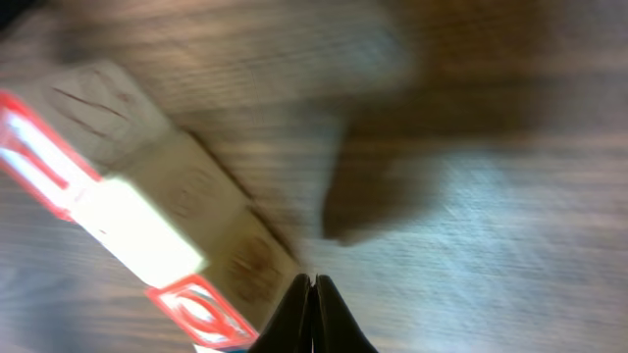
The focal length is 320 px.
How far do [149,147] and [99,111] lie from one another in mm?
16

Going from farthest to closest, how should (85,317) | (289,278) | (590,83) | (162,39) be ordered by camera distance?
(85,317)
(289,278)
(162,39)
(590,83)

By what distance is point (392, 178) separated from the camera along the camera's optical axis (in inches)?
3.42

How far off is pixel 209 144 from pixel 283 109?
0.030 metres

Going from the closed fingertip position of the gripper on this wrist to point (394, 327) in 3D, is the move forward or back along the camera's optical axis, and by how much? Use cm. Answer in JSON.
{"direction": "forward", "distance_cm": 2.3}

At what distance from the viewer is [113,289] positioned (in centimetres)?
17.7

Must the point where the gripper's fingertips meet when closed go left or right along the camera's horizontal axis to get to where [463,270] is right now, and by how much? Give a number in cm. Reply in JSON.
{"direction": "right", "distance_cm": 4.6}

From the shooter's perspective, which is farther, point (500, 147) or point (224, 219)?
point (224, 219)

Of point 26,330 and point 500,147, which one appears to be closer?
point 500,147

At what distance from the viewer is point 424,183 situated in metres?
0.084

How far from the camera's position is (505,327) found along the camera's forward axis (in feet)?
0.333

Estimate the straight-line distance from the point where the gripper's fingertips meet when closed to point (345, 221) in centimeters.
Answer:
2.4

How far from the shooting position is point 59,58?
102 millimetres

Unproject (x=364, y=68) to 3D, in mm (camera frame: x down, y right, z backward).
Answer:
(-25, 12, -74)

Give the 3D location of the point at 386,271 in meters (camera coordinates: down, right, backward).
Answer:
(0.032, 0.025, -0.105)

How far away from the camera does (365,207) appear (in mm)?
94

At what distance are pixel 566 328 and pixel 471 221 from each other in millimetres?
48

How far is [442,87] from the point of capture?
71 millimetres

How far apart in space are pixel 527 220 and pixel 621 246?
21mm

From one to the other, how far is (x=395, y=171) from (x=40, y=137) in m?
0.090

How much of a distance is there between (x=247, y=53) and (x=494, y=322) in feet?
0.363

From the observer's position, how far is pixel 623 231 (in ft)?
0.245

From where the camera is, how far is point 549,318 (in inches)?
3.71

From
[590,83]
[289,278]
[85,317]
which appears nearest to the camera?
[590,83]

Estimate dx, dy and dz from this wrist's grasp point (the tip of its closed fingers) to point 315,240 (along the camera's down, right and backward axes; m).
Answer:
(-0.013, 0.002, -0.013)

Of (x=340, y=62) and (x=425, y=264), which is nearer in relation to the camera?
(x=340, y=62)

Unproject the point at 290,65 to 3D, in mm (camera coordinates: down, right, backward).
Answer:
(-27, -5, -79)
